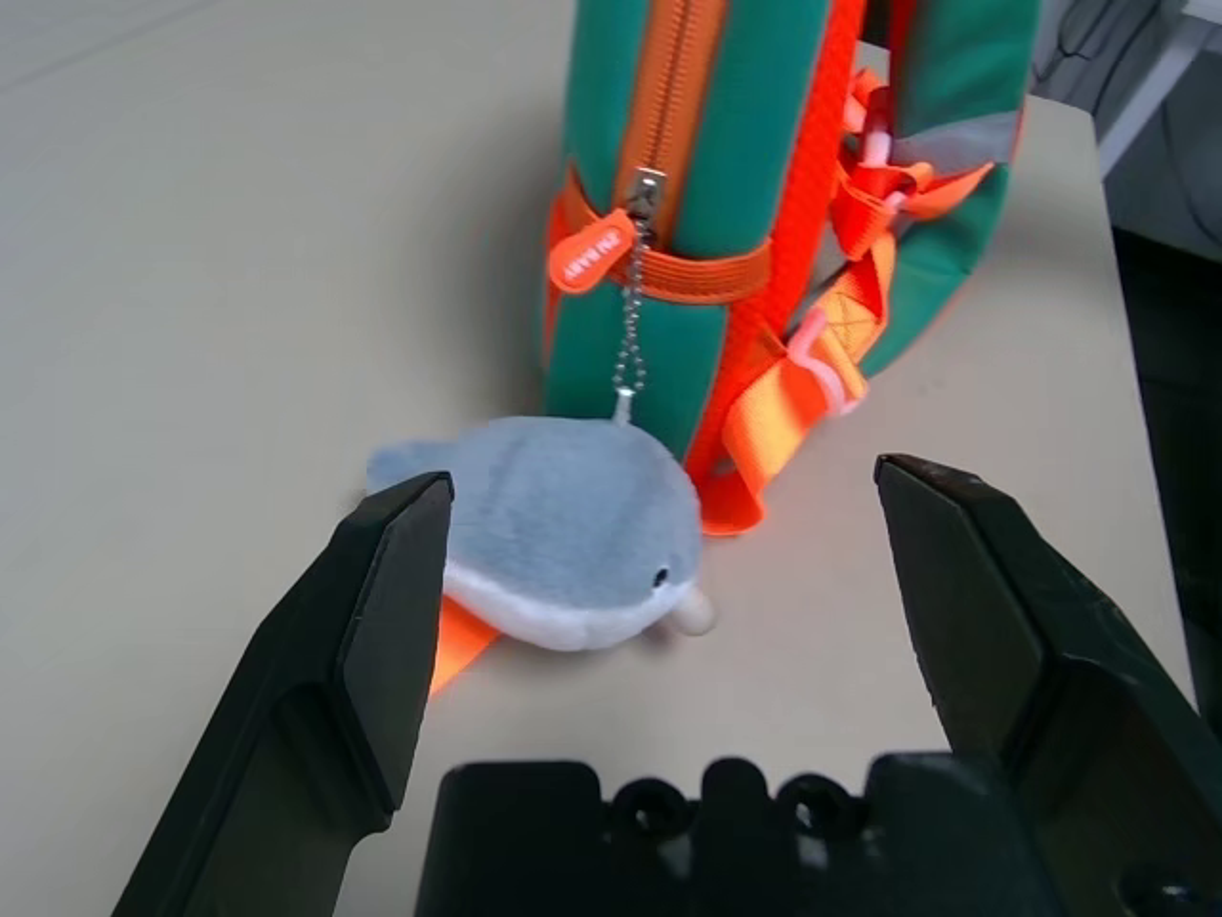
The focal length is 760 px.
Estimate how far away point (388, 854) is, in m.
0.184
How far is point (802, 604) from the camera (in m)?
0.255
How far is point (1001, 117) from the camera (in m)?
0.241
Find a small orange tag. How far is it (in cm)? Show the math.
Location: (590, 251)
Edge pixels: (550, 280), (635, 229)
Apparent span = sqrt((635 - 550)**2 + (280 - 229)**2) = 99 px
Actual span ~ 2.6 cm
Depth = focal length * actual span / apparent span = 760 * 2.6 / 99 = 20.0 cm
